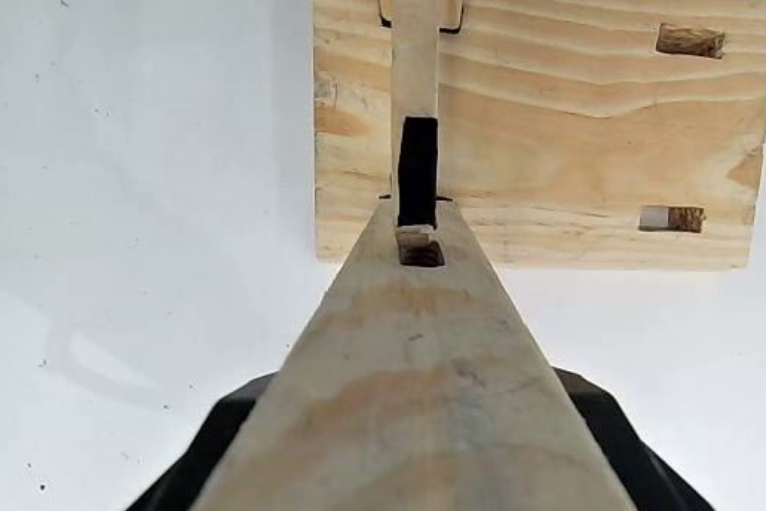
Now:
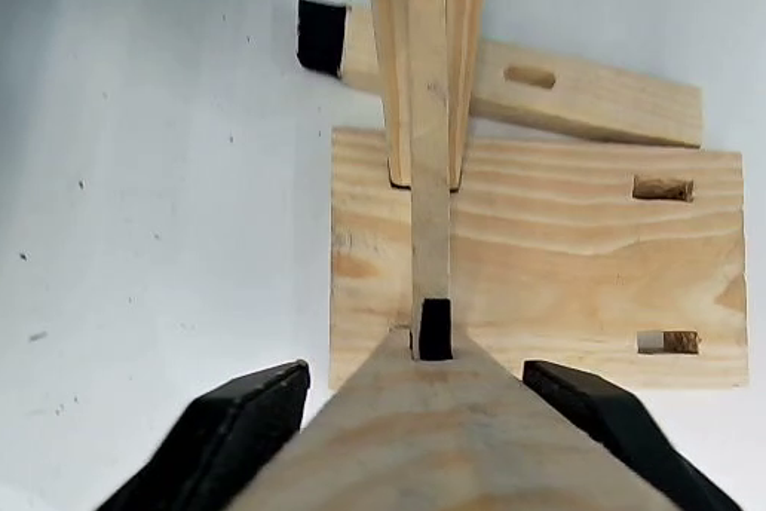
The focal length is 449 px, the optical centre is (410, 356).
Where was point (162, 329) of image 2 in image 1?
[78, 105]
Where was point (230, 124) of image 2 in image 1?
out of view
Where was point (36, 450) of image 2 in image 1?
out of view
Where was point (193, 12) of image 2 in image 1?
out of view
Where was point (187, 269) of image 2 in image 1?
[102, 35]
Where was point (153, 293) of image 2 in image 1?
[66, 63]
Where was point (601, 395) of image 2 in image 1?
on the gripper
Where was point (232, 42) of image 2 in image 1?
out of view
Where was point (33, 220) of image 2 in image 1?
out of view
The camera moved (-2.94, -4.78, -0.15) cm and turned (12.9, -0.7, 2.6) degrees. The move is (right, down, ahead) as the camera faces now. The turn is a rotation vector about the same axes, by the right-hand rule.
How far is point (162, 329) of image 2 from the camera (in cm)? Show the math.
Same point in image 1: (78, 105)
Lens distortion: small
Corrected for the turn = (78, 105) rotated by (-12.9, 0.7, -2.6) degrees = (107, 239)
Disparity in y = 239 − 329 = -90 px
Pixels from centre = 239 − 356 = -117 px
Depth = (focal length × move down − pixels from centre × move ahead) / disparity = (449 × (-4.78) − (-117) × (-0.15)) / (-90) = (-2146.22 − 17.55) / (-90) = -2163.77 / (-90) = 24.0 cm
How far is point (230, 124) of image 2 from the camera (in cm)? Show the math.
Same point in image 1: out of view, so can't triangulate
Estimated depth ≈ 25.1 cm
